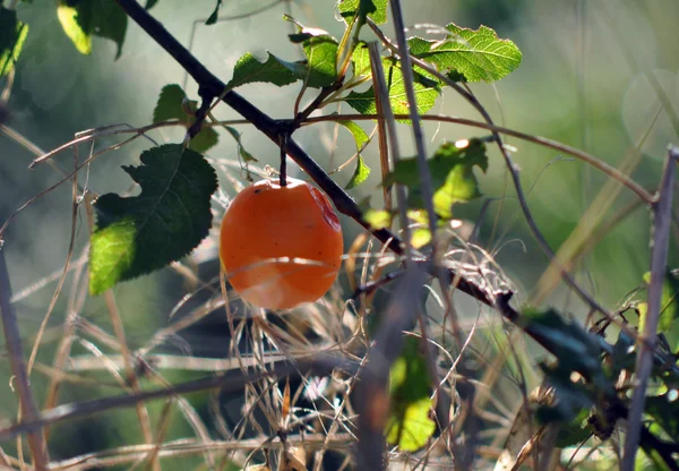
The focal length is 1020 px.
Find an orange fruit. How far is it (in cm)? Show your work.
Location: (281, 243)
Edges: (277, 180), (284, 308)
Size in pixels = √((284 − 277)² + (308 − 180)²) = 128 px
Actual size ≈ 3.2 cm
Distance from the camera = focal length × actual size / size in pixels = 1020 × 3.2 / 128 = 25.5 cm
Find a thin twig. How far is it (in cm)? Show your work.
Location: (514, 134)
Edges: (307, 120), (650, 195)
Size in pixels = √((650 − 307)² + (195 − 120)²) = 351 px
Actual size ≈ 8.1 cm
Distance from the camera = focal length × actual size / size in pixels = 1020 × 8.1 / 351 = 23.5 cm
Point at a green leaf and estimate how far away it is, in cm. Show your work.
Location: (152, 216)
Edges: (89, 291), (203, 157)
Size in pixels = √((203 − 89)² + (291 − 157)²) = 176 px
Actual size ≈ 4.4 cm
Distance from the camera = focal length × actual size / size in pixels = 1020 × 4.4 / 176 = 25.5 cm
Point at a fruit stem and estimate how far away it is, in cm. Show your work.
Location: (283, 161)
Edges: (283, 187), (284, 134)
Size in pixels = √((284 − 283)² + (187 − 134)²) = 53 px
Actual size ≈ 1.4 cm
Distance from the camera = focal length × actual size / size in pixels = 1020 × 1.4 / 53 = 26.9 cm
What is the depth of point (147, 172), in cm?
26.6
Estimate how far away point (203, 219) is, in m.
0.262
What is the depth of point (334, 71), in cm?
26.5
